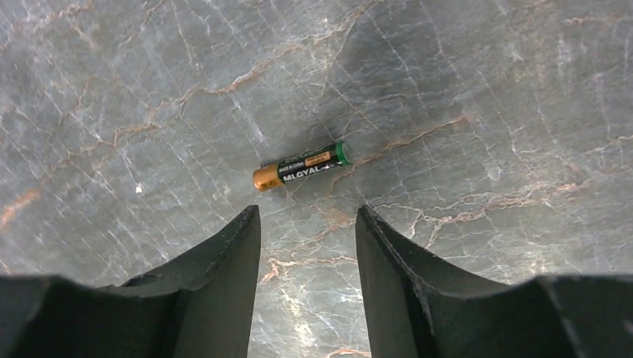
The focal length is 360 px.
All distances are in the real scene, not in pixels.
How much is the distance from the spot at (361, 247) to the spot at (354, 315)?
0.072 m
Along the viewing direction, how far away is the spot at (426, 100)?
0.126 m
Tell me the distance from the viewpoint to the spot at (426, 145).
0.133 m
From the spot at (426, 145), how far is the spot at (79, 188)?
0.187 m
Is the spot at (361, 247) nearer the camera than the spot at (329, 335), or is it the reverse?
The spot at (361, 247)
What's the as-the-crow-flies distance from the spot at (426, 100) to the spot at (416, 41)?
0.020 m
